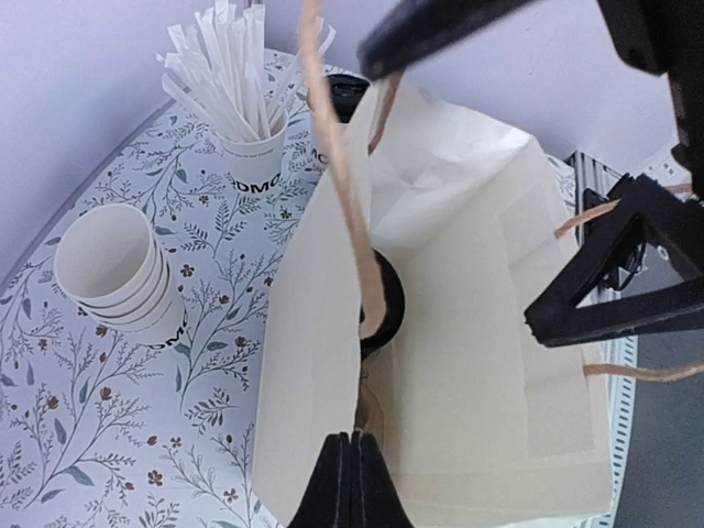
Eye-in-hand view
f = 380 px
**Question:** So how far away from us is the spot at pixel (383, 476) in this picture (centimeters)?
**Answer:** 7.0 centimeters

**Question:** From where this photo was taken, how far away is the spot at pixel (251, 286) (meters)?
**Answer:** 0.416 meters

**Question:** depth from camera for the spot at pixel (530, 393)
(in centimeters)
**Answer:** 18.9 centimeters

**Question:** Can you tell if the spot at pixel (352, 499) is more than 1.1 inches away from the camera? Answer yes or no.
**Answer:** Yes

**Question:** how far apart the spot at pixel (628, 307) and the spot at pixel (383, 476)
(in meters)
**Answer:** 0.085 meters

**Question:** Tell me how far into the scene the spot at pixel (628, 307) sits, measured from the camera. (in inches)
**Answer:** 3.6 inches

